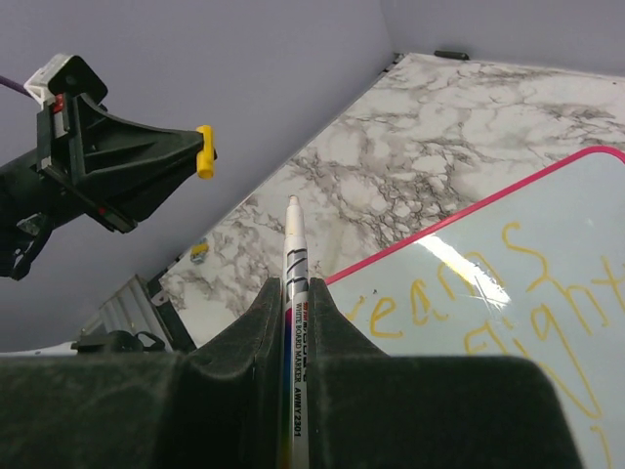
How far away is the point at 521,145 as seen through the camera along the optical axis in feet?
1.81

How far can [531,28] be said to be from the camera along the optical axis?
60.8 centimetres

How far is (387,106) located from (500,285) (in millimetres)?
524

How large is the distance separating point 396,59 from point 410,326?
2.388 ft

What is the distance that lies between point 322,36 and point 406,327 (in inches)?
25.67

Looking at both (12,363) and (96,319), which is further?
(96,319)

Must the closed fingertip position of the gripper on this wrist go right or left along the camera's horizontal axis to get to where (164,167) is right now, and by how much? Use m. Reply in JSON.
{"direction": "left", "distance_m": 0.096}

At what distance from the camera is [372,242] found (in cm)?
55.7

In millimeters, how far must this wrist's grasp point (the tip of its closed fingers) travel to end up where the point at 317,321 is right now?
52

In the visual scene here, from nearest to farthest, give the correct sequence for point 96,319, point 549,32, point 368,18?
1. point 549,32
2. point 96,319
3. point 368,18

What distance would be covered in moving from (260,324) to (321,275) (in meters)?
0.47

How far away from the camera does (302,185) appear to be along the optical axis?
707 millimetres

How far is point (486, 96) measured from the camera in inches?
25.36

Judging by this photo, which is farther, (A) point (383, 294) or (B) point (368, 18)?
(B) point (368, 18)

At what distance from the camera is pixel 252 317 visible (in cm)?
10.2

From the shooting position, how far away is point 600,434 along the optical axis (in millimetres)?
273

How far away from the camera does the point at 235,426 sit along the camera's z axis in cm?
4.8

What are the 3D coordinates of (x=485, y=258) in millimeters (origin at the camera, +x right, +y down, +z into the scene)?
(141, 18, 316)

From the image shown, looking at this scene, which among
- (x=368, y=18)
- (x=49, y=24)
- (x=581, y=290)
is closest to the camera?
(x=581, y=290)

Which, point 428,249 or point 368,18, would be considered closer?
point 428,249

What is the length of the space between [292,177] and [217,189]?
0.16 meters

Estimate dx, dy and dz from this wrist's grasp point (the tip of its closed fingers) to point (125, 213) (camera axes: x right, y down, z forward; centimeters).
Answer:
(-13.2, -3.6, 12.9)

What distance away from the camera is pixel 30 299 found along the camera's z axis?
0.66 meters

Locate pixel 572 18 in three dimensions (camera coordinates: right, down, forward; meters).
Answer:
(0.375, -0.318, 0.552)

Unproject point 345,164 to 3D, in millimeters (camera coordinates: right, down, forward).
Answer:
(54, -129, 691)

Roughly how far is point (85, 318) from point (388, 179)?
0.62 metres

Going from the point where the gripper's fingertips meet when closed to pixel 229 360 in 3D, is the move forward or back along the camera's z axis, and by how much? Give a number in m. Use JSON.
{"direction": "back", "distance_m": 0.075}
